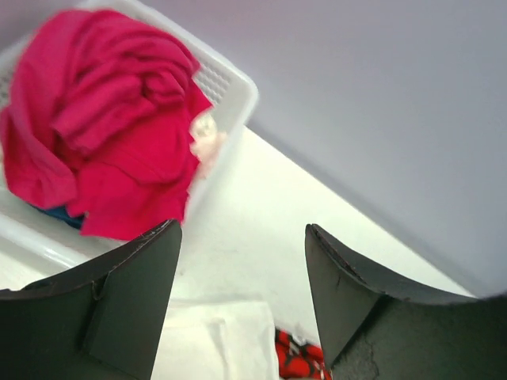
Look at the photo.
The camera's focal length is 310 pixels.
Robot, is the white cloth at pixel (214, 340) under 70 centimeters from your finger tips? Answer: Yes
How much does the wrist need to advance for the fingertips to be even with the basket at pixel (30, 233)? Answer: ~0.066 meters
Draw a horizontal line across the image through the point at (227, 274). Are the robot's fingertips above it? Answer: Yes
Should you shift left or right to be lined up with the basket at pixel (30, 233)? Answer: Left
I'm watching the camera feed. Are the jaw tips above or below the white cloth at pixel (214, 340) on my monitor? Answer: Above
